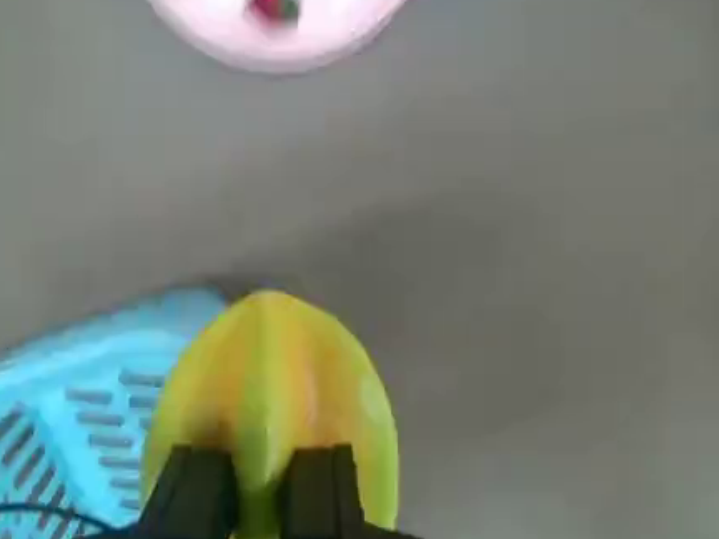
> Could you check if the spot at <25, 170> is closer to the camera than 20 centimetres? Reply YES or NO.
NO
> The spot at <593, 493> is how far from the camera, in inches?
Roughly 23.0 inches.
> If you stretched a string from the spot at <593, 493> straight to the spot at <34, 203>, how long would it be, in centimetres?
Roughly 52.3 centimetres.
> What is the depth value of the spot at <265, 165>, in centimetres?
Roughly 46.4 centimetres from the viewpoint.
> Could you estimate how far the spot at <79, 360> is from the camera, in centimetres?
The spot at <79, 360> sits about 30.8 centimetres away.
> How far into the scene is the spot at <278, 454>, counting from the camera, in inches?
I'd say 5.3 inches.
